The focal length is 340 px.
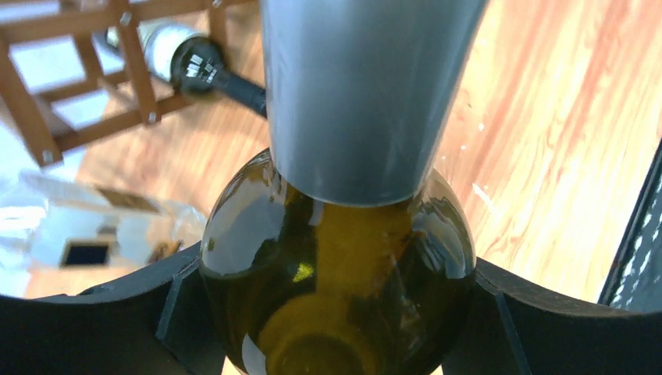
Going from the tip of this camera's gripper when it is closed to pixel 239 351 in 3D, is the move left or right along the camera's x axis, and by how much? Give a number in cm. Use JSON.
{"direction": "left", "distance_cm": 2.3}

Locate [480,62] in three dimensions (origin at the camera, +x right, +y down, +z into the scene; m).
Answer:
(0.148, -0.133, 0.346)

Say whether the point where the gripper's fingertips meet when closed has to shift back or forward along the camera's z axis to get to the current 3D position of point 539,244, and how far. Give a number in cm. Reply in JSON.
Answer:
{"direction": "forward", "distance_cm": 14.8}

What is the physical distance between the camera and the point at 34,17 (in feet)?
0.886

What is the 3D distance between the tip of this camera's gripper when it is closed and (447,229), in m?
0.069

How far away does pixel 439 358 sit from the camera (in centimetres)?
8.5

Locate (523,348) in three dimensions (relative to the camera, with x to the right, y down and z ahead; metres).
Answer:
(0.037, 0.032, 0.067)

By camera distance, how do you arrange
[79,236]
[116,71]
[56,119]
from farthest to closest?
[116,71] → [56,119] → [79,236]

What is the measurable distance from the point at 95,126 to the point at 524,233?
0.432 metres

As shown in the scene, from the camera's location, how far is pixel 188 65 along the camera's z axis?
0.352 meters

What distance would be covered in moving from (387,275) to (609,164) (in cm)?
31.5

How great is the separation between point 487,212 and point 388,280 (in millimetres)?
277

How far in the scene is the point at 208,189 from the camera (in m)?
0.445

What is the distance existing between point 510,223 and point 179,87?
36.7cm

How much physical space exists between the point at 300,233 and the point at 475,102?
320 mm

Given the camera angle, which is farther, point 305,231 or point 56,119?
point 56,119

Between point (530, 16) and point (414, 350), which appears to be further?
point (530, 16)

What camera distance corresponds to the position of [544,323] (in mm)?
60

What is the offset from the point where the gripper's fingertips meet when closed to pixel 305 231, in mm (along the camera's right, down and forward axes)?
(-6, -10, -76)

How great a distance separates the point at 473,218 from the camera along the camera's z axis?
32.1 cm

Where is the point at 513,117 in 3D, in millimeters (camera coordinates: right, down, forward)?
(171, -71, 324)

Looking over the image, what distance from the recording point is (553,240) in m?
0.295

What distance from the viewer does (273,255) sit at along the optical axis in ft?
0.247

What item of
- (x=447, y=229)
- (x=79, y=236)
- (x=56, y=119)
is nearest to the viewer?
(x=447, y=229)

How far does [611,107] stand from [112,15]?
45.9 centimetres

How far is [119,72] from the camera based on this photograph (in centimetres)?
43.1

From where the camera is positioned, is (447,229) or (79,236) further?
(79,236)
